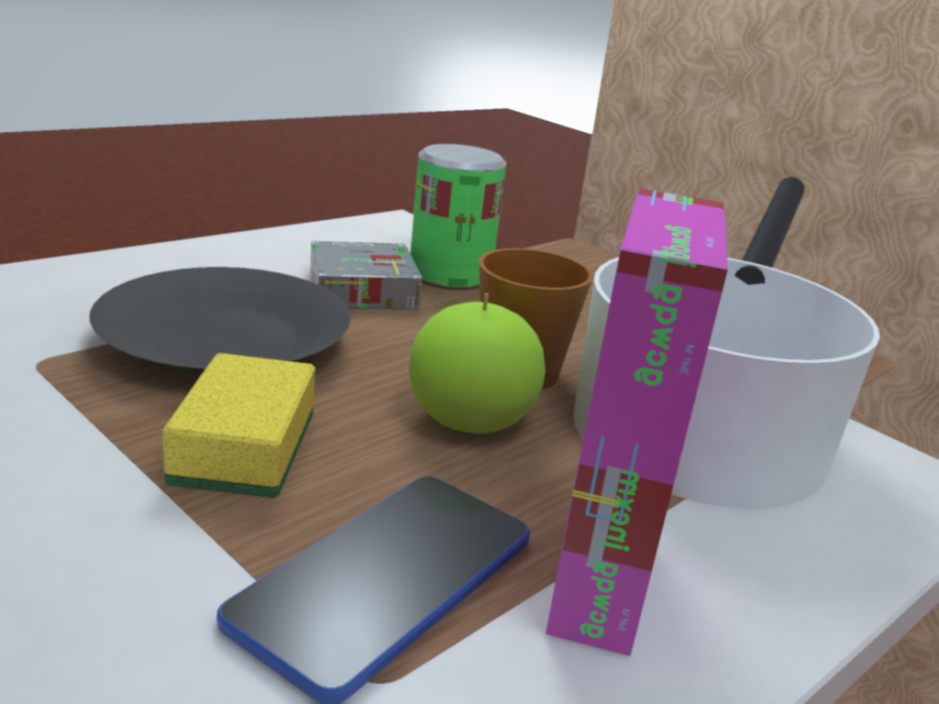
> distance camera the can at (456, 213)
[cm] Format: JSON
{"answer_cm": 73.2}
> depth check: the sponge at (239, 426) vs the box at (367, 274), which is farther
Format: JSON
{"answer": "box"}
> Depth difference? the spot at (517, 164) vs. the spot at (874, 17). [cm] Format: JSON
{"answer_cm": 426.2}
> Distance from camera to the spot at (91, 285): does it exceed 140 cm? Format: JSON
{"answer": false}
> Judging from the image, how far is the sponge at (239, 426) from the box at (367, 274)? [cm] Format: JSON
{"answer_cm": 25.8}
